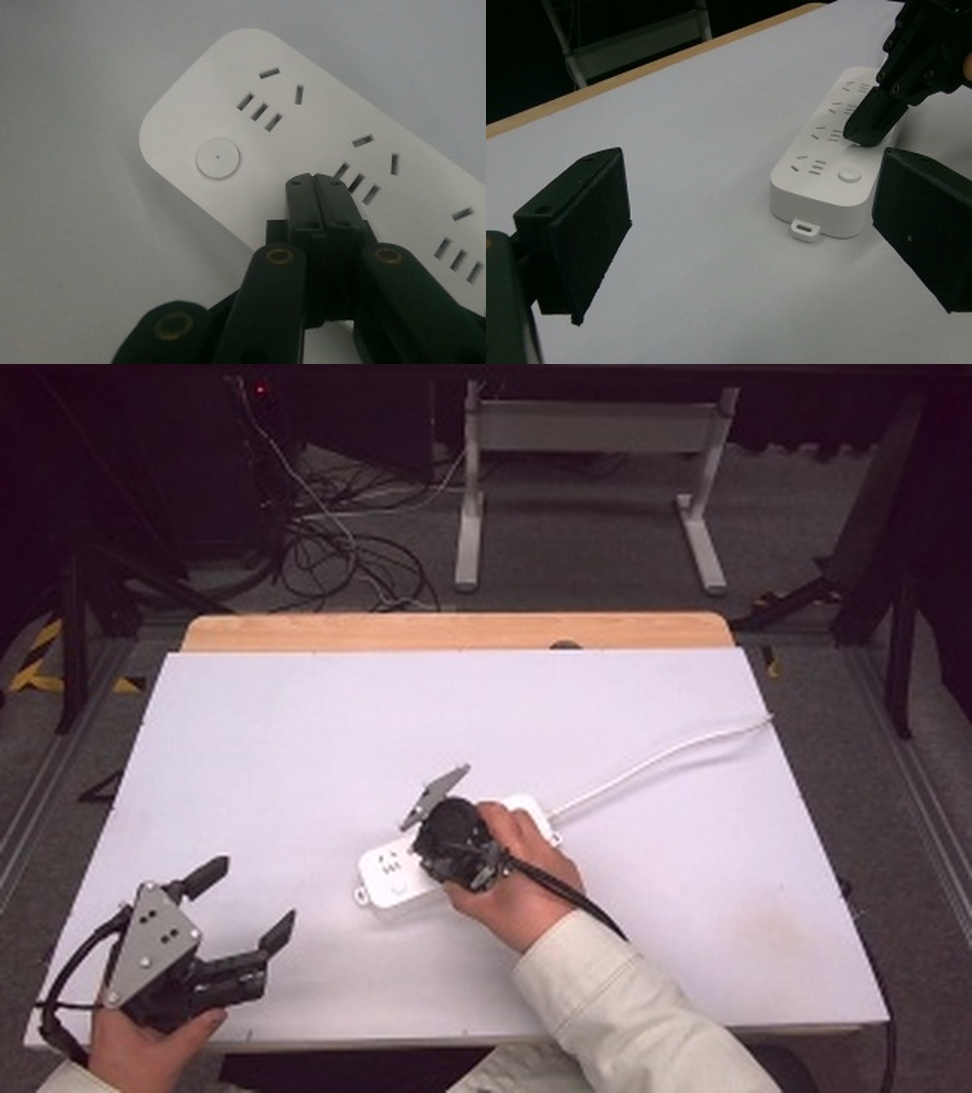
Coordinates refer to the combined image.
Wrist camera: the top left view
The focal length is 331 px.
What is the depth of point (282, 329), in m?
0.050
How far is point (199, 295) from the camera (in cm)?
13.2
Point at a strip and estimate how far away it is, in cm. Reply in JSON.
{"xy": [424, 182], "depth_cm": 11.5}
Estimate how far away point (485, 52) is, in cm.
16.6
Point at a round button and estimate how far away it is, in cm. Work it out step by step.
Pixel: (218, 158)
Edge pixels: (196, 159), (238, 159)
Apparent size = 238 − 196 = 42 px
Real size ≈ 1.4 cm
Distance = focal length × real size / apparent size = 331 × 1.4 / 42 = 11.0 cm
